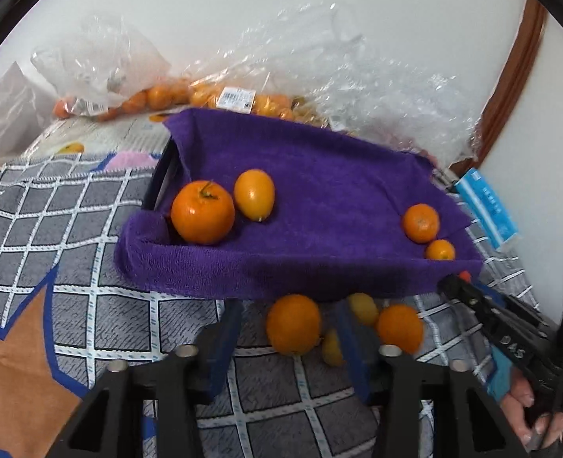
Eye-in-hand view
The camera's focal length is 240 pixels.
### which is deeper pixel (180, 108) or pixel (164, 312)
Pixel (180, 108).

### which is deeper pixel (234, 107) or pixel (226, 416)
Pixel (234, 107).

### which is deeper pixel (314, 101) or pixel (300, 127)
Pixel (314, 101).

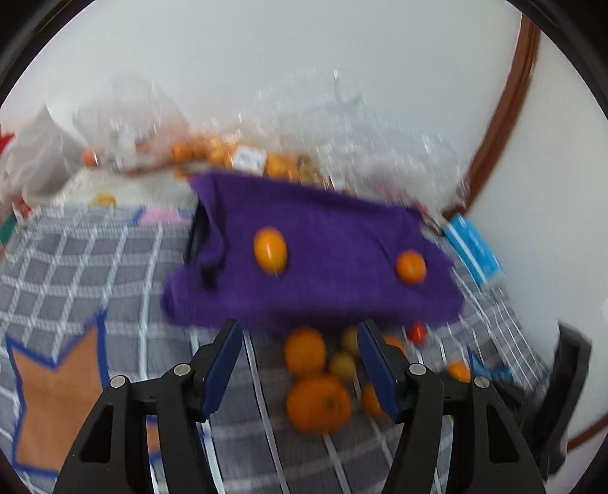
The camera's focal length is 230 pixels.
### which is deeper pixel (228, 83) or pixel (274, 455)
Pixel (228, 83).

### which is deeper pixel (442, 188) or pixel (250, 434)
Pixel (442, 188).

### which is deeper pixel (309, 422) or pixel (273, 326)
Pixel (273, 326).

